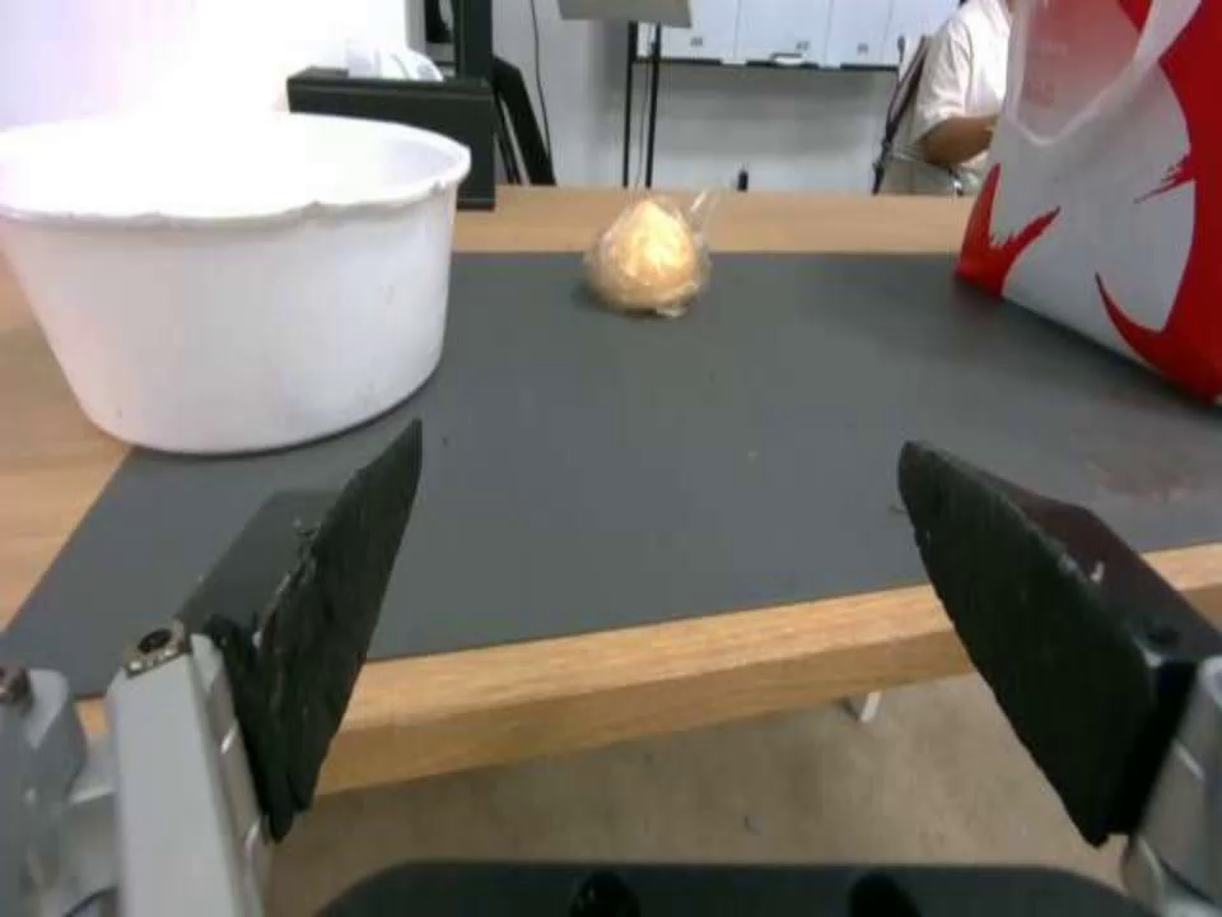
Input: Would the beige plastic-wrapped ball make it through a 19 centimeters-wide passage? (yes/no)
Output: yes
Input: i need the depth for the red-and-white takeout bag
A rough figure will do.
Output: about 42 centimeters
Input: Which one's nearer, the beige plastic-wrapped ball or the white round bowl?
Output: the white round bowl
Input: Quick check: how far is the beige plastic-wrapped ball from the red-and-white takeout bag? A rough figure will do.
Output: about 33 centimeters
